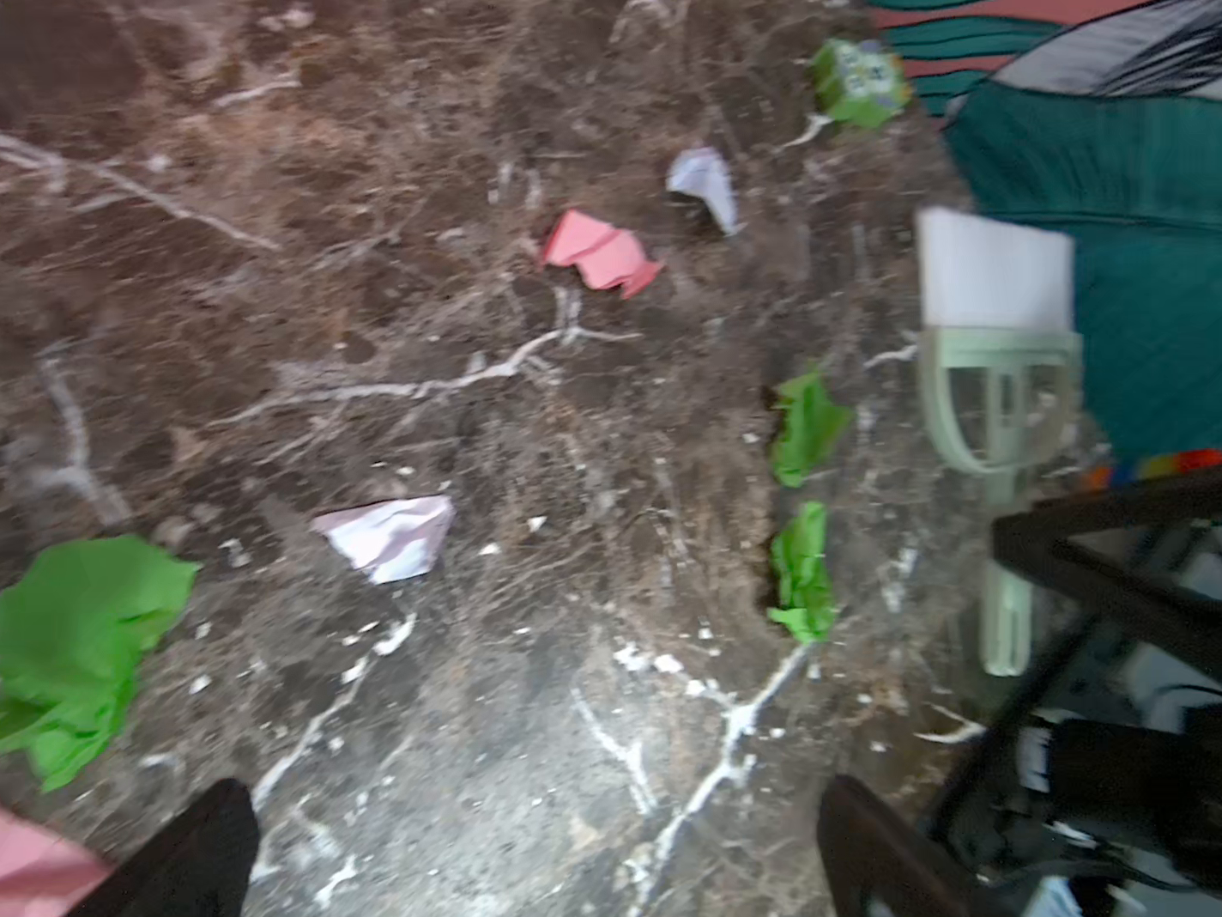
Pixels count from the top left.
> Would the green scrap at 97,598 need a longer hook than the pink scrap at 589,244 to pull it in to the camera?
No
> If pixel rows were numbered from the bottom of the photo upward, which of the white scrap at 698,176 or the green scrap at 97,598 would sit on a lower-numbered row?
The green scrap
> If a cover slid in from the right edge of the image, would the white scrap at 698,176 be hidden before or after the green scrap at 97,598?
Before
> After a horizontal flip of the image, would the white scrap at 698,176 sit on the right side of the green scrap at 97,598?
No
> Suppose the green scrap at 97,598 and the white scrap at 698,176 traded spots. Would the green scrap at 97,598 then be farther from the camera than the white scrap at 698,176?
Yes
